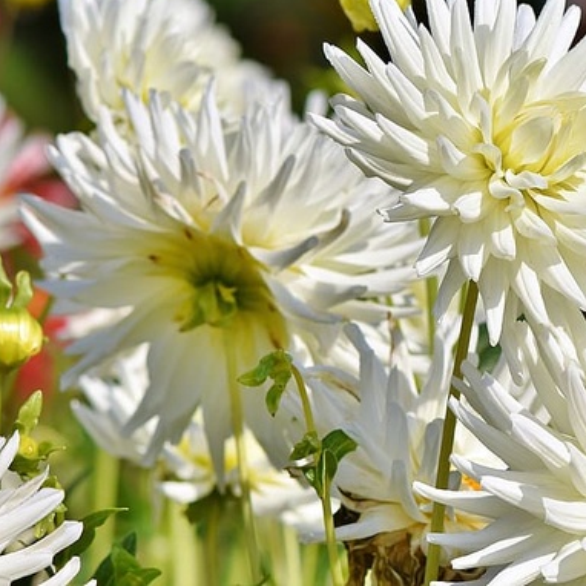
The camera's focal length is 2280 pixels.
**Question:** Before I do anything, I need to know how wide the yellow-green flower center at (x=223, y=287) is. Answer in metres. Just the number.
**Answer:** 0.032

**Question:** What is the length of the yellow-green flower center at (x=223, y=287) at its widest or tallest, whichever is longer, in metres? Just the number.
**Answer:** 0.047

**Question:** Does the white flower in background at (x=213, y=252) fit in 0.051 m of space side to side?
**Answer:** no

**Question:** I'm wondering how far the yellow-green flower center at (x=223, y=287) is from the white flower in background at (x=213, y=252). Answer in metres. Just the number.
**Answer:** 0.012

